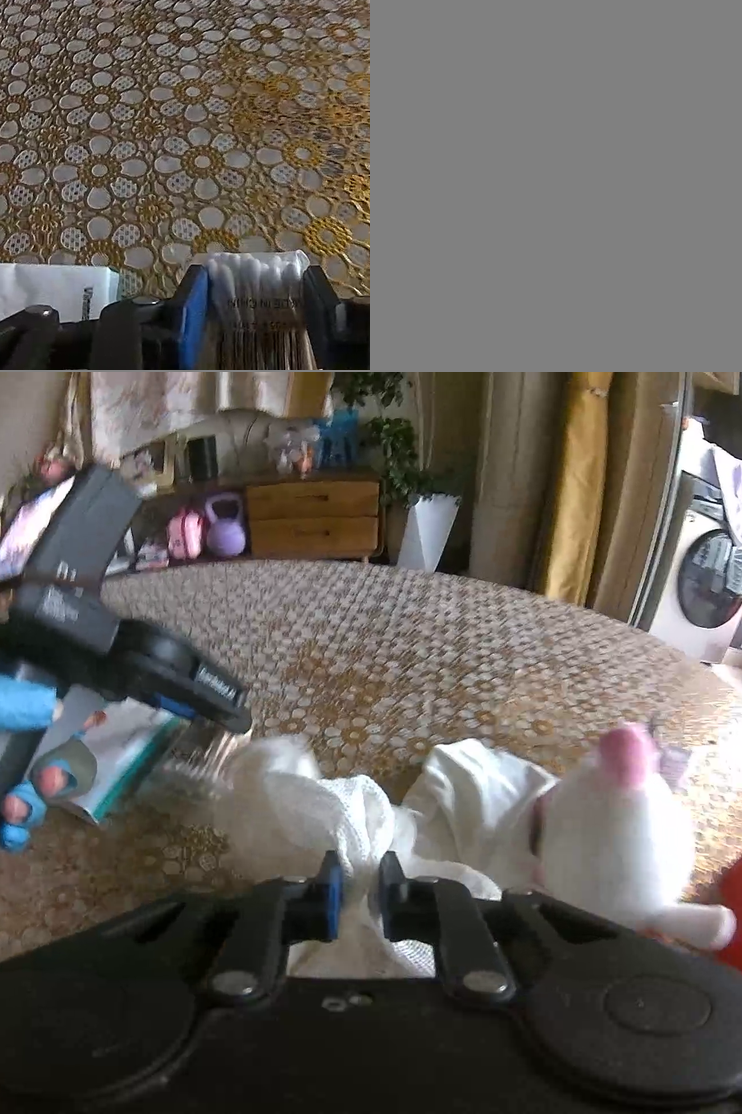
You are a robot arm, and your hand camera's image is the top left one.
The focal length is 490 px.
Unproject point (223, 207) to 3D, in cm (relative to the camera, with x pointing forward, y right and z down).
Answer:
(20.9, 1.6, 1.0)

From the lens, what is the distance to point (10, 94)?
24.7cm

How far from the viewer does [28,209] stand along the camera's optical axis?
20.9 cm

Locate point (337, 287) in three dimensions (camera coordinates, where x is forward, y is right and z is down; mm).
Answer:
(186, 60, 42)

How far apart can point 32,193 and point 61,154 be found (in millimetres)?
24

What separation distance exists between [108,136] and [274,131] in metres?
0.08

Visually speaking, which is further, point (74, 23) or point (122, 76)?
point (74, 23)

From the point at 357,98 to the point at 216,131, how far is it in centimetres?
8.0

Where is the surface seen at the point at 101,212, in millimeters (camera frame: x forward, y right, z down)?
(207, -36, 12)

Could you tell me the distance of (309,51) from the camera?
0.870 feet

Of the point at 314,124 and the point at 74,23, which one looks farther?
the point at 74,23

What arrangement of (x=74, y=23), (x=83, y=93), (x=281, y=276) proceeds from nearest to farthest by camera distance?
(x=281, y=276), (x=83, y=93), (x=74, y=23)

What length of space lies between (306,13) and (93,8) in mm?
133

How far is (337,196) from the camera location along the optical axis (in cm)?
21.1

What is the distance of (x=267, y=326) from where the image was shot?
12.9cm

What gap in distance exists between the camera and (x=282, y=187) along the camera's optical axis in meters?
0.21

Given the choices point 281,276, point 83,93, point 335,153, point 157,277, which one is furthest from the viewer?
point 83,93

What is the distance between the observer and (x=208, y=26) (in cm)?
27.6

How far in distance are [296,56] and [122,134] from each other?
108 mm

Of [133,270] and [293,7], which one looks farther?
[293,7]

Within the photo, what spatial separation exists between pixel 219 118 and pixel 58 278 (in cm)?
11.3

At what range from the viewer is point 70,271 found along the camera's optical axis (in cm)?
16.8

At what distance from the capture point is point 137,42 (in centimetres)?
26.8
